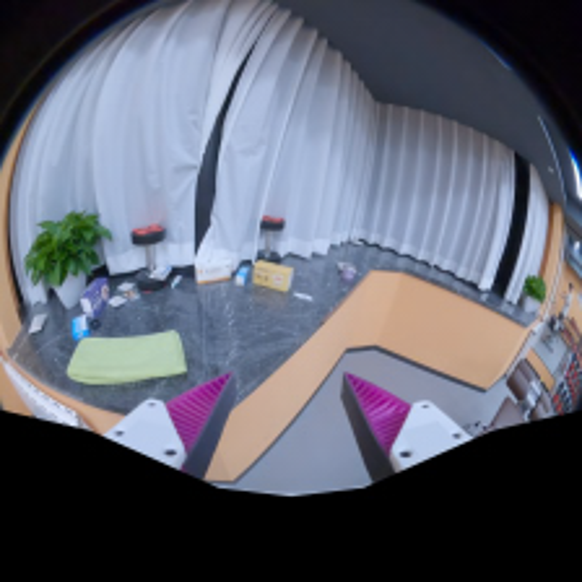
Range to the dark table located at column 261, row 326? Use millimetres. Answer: 794
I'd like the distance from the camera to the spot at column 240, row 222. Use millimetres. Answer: 1018
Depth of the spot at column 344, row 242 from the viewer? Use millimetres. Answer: 1986
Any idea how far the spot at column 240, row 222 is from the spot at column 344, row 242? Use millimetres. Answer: 1209
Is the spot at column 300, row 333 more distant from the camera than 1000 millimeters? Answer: No
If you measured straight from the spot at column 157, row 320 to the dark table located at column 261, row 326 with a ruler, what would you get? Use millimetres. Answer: 384
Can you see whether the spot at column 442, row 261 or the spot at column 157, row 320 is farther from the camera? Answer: spot at column 442, row 261
